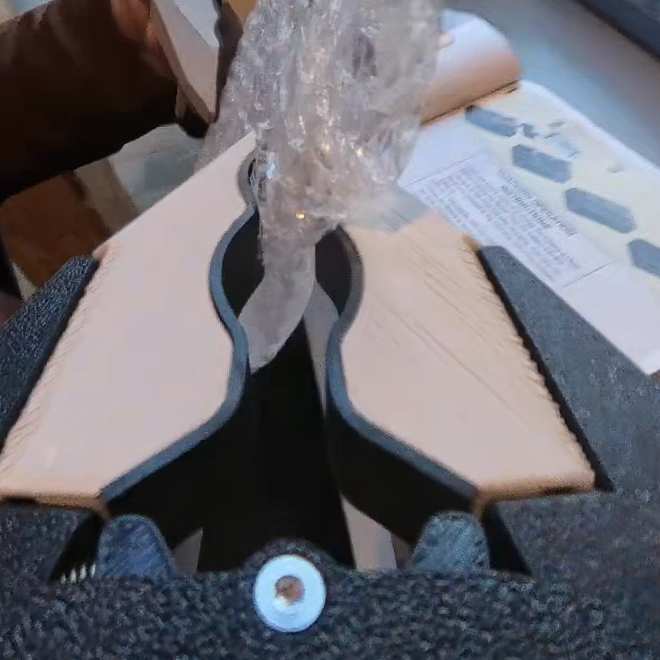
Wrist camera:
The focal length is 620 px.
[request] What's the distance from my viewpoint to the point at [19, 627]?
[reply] About 2.1 inches
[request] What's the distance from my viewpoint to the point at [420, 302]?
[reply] About 3.5 inches
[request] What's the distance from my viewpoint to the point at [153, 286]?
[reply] About 3.5 inches
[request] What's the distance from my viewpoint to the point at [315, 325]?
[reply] About 12.3 inches
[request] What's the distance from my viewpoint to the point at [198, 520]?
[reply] About 3.1 inches
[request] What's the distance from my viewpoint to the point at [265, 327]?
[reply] About 5.9 inches
